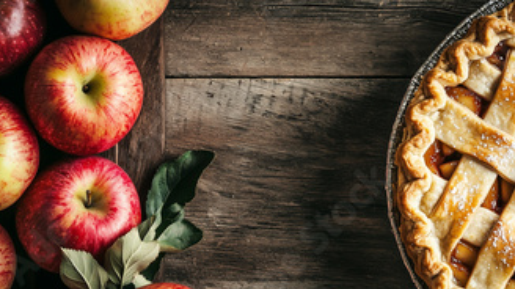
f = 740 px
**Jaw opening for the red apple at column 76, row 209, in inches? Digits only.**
3.0

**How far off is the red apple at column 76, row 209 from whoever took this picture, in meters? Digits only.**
0.440

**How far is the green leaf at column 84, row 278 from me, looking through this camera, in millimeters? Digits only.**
442

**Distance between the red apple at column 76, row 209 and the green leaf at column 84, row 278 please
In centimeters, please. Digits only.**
4.1

